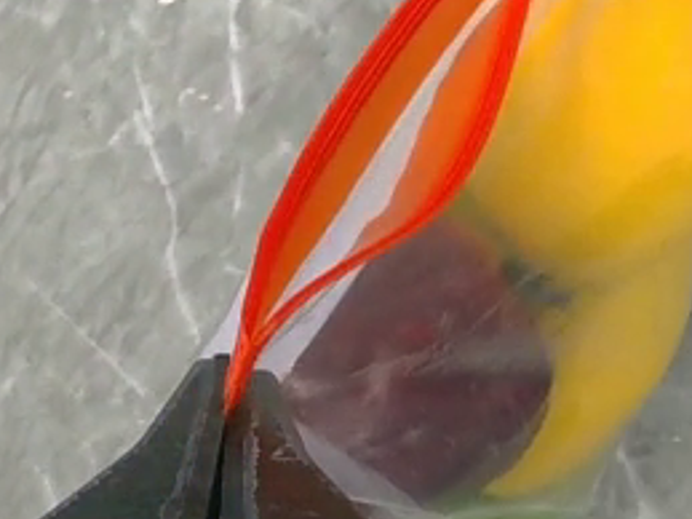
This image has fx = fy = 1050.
sensor-to-surface at [46, 432] distance: 18.4 in.
sensor-to-surface at [12, 73] distance: 19.3 in.
sensor-to-surface at [62, 480] distance: 18.2 in.
sensor-to-surface at [22, 169] distance: 19.0 in.
sensor-to-surface at [89, 169] distance: 18.8 in.
sensor-to-surface at [228, 175] distance: 18.3 in.
camera range to the surface at [124, 266]: 18.5 in.
